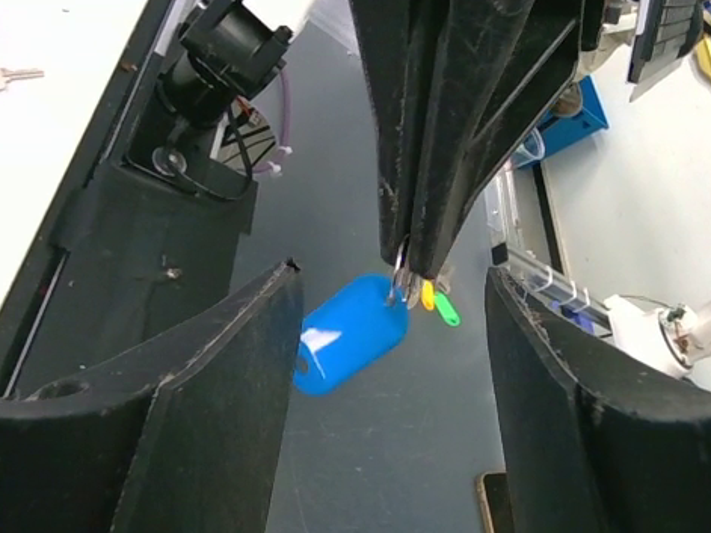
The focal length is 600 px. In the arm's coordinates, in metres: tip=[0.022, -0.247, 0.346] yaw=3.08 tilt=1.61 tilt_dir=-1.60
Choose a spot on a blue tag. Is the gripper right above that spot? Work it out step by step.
Blue tag: at (355, 328)
Going straight down, the gripper lands at: (325, 316)
Offset right in the picture ~ 0.007 m
Offset up in the picture ~ -0.003 m
Picture right, in the arm's axes = (cos(yaw), sin(yaw)) = (cos(3.08), sin(3.08)) = (-0.998, 0.062)
Picture up, in the arm's axes = (-sin(yaw), cos(yaw)) = (-0.062, -0.998)
Move = offset right * picture right + offset up * picture up = 0.007 * (-0.998, 0.062) + (-0.003) * (-0.062, -0.998) = (-0.007, 0.003) m
Target = tip + move = (0.022, -0.247) + (-0.007, 0.003) = (0.015, -0.244) m
Distance to move = sqrt((-0.007)**2 + 0.003**2) = 0.008 m
Lined up (within 0.02 m)? 0.008 < 0.02, so yes
